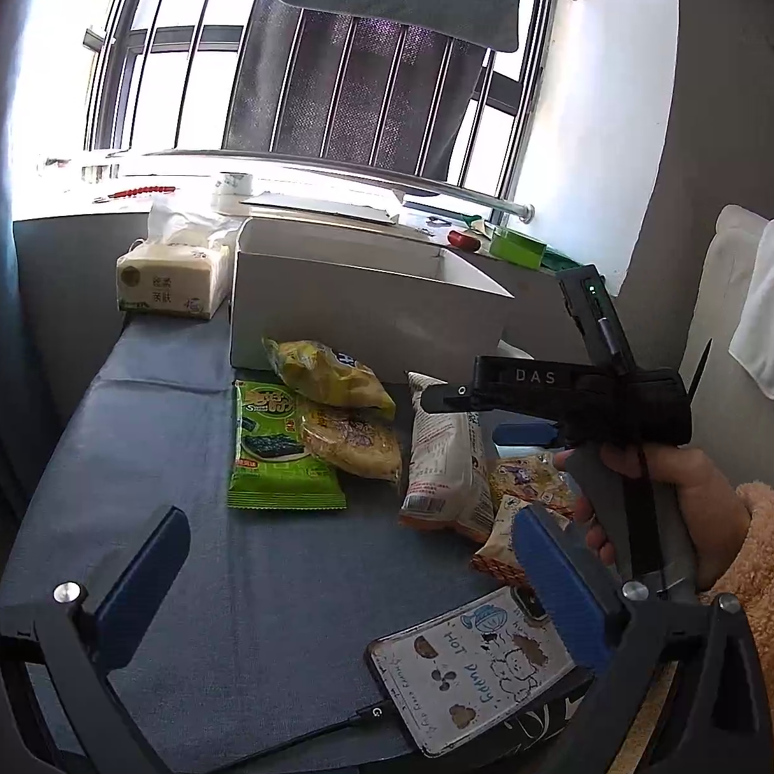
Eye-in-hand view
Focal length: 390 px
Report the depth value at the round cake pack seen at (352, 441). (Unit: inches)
About 10.9 inches.
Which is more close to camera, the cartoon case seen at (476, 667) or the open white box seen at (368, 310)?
The cartoon case, by the look of it.
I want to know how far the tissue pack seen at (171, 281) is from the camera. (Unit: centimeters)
It's roughly 41.9 centimeters from the lens.
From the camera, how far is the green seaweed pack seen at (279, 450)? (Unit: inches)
It's roughly 10.5 inches from the lens.
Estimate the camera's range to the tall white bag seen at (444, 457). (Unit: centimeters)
Maybe 25.7 centimeters.
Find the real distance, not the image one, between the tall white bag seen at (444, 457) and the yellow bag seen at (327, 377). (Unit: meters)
They're about 0.104 meters apart.
